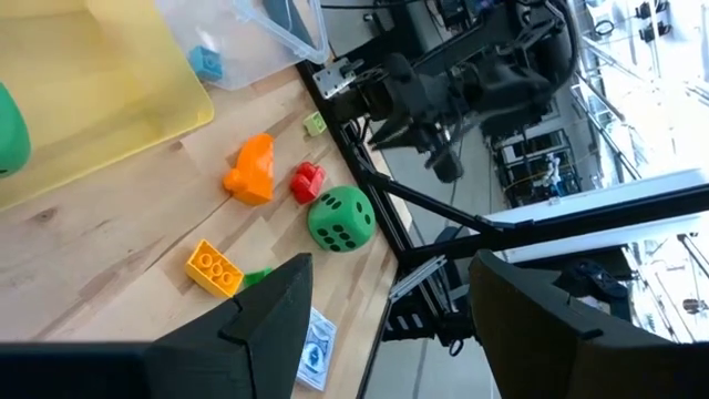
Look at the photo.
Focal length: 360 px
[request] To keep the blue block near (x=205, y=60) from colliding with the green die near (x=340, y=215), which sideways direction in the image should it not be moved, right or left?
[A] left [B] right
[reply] B
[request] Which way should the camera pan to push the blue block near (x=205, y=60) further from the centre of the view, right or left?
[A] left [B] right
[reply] B
